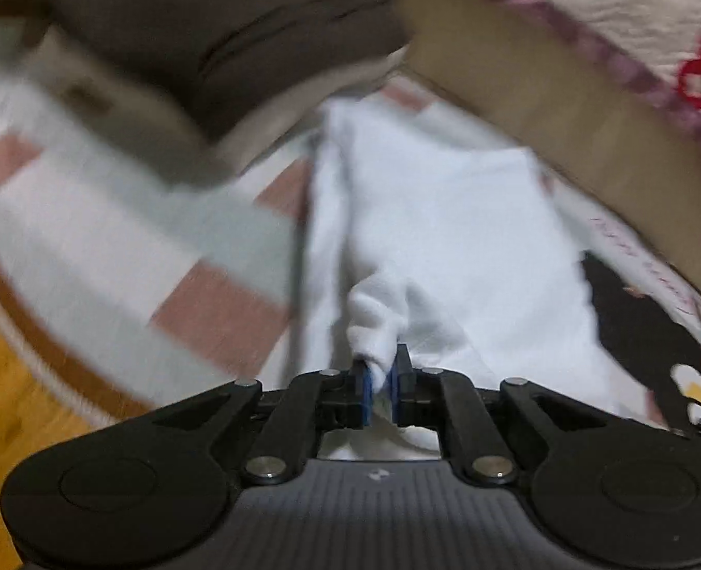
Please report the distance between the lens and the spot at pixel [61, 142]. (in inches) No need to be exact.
9 inches
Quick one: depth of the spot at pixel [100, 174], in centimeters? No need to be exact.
23 centimeters
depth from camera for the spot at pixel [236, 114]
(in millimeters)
217 millimeters
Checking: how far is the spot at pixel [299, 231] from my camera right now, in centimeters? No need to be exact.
26 centimeters
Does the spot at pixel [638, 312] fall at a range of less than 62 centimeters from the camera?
yes
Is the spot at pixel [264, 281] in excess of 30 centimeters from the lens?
no
